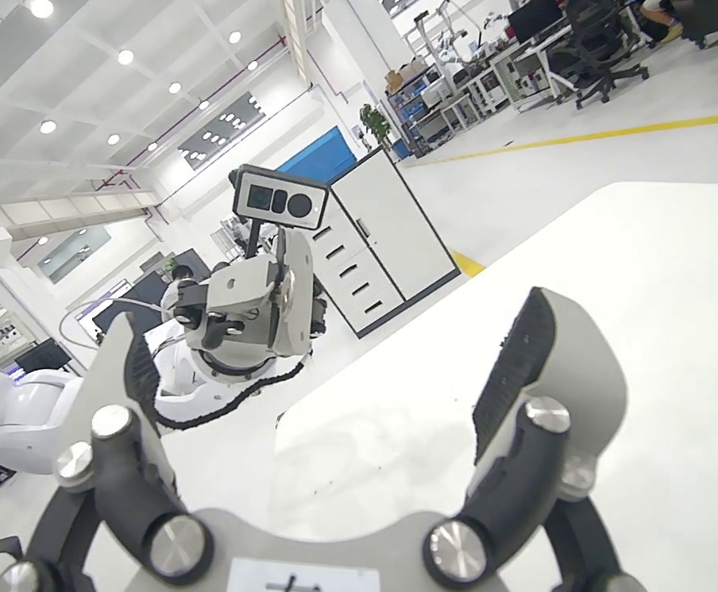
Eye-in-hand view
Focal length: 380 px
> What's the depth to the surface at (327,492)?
That's 0.39 m.
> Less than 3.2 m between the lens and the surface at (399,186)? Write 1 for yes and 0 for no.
1
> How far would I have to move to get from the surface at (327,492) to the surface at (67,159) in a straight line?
Around 6.76 m.
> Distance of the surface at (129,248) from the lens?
About 5.67 m from the camera.
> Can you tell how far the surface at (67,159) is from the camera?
5.03 m.
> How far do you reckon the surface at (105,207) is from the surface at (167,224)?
About 1.12 m apart.
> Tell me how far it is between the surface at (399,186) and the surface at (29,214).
Straight line: 5.73 m.
